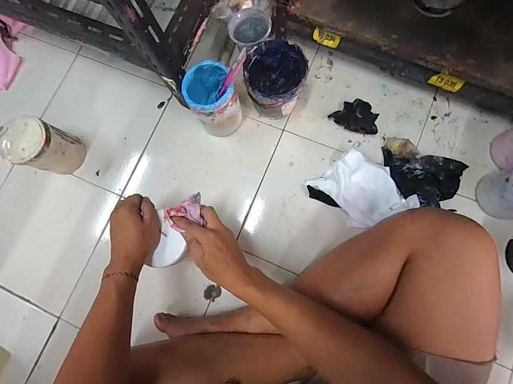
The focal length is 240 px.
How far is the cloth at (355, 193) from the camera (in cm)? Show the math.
Endpoints: (344, 153), (419, 207)
Real size ≈ 20.2 cm
Size in pixels = √((419 − 344)² + (207 − 153)²) = 92 px
Depth = focal length × real size / size in pixels = 240 × 20.2 / 92 = 52.7 cm
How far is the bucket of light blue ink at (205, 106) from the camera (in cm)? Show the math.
Endpoints: (198, 63), (226, 136)
Real size ≈ 17.2 cm
Size in pixels = √((226 − 198)² + (136 − 63)²) = 78 px
Depth = focal length × real size / size in pixels = 240 × 17.2 / 78 = 52.9 cm
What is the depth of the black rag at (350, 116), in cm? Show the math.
Endpoints: (329, 114), (376, 134)
Real size ≈ 11.7 cm
Size in pixels = √((376 − 329)² + (134 − 114)²) = 51 px
Depth = focal length × real size / size in pixels = 240 × 11.7 / 51 = 55.1 cm
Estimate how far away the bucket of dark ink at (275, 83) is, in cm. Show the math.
Endpoints: (275, 38), (275, 119)
Real size ≈ 18.0 cm
Size in pixels = 119 − 38 = 81 px
Depth = focal length × real size / size in pixels = 240 × 18.0 / 81 = 53.3 cm
